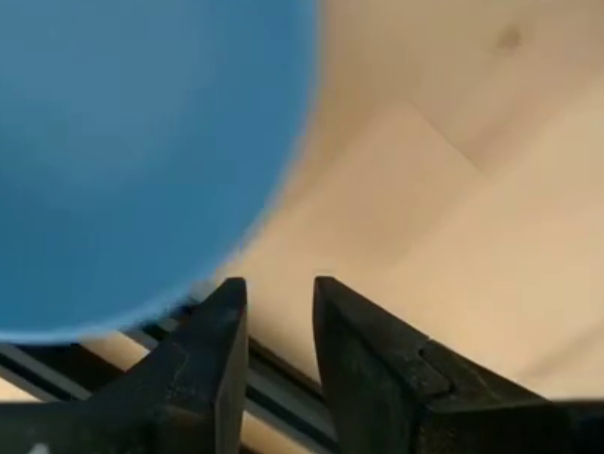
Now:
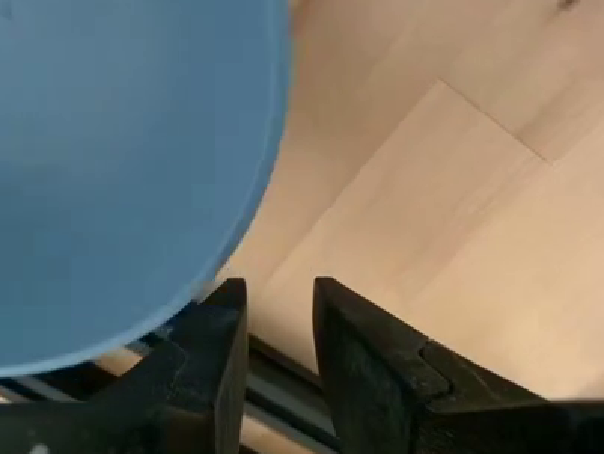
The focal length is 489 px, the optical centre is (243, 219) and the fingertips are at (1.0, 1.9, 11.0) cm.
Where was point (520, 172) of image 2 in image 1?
[463, 183]
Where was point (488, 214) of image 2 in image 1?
[435, 219]
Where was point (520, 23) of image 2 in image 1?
[475, 56]
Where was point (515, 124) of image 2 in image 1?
[460, 139]
